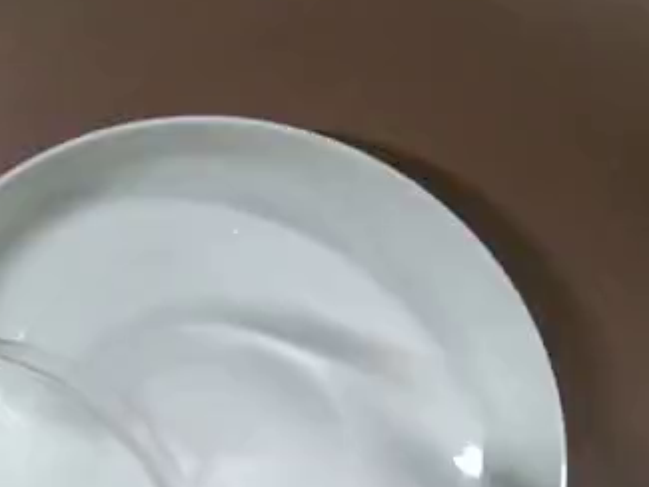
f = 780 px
Could you estimate how far point (136, 264) is from the camera? Round it. -> Approx. 0.20 m.
Quick one: depth of point (348, 292)? Round it. -> Approx. 0.20 m.
Report the point-to-point distance between point (272, 376) and point (600, 134). Round it. -> Approx. 0.10 m.
does point (548, 280) exceed 0.09 m in distance from the camera
True or false? -> True.
